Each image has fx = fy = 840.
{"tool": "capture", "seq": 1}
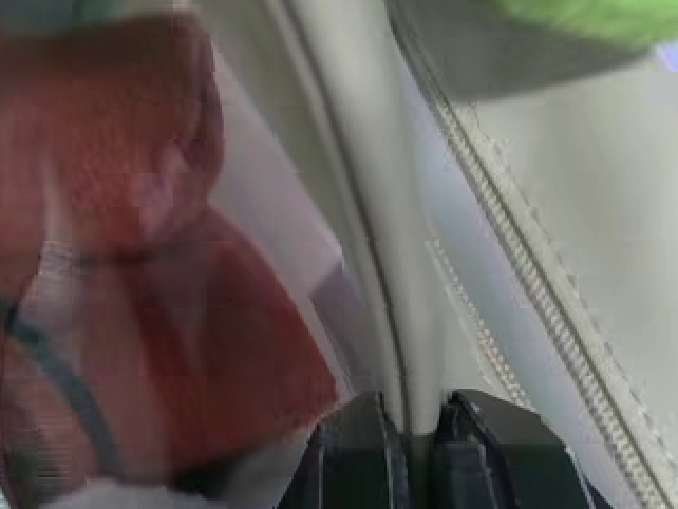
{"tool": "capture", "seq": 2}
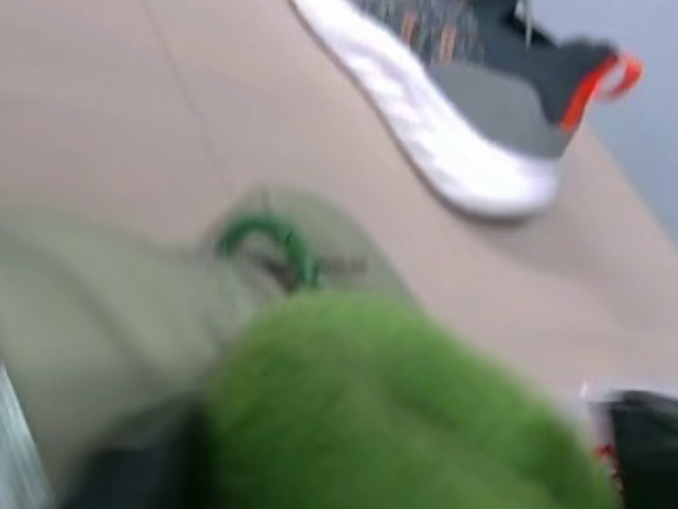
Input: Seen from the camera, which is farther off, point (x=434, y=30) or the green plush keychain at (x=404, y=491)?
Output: Point (x=434, y=30)
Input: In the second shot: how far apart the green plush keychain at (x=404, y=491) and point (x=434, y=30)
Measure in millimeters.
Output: 406 mm
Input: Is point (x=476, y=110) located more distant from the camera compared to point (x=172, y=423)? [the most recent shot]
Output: Yes
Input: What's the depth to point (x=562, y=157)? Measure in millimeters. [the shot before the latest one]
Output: 124 mm
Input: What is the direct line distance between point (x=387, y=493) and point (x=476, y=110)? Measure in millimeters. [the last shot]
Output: 382 mm
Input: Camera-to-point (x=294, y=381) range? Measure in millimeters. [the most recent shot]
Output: 88 mm
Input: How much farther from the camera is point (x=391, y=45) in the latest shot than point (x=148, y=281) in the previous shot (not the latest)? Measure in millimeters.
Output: 301 mm
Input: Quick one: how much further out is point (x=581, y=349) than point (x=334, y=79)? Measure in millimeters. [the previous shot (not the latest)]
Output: 34 mm
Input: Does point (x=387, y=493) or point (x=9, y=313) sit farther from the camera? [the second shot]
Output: Point (x=9, y=313)
